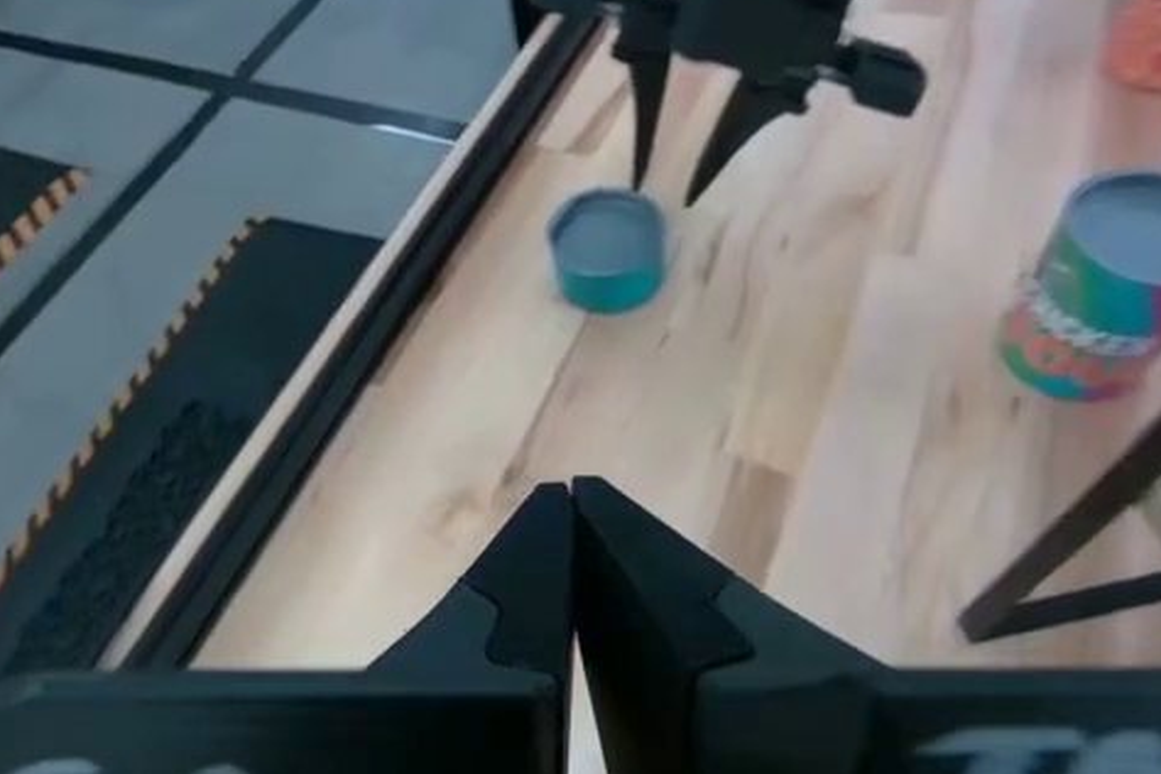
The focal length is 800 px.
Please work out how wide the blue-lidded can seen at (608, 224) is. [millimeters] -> 61 millimetres
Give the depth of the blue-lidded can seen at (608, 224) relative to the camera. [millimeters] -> 444 millimetres
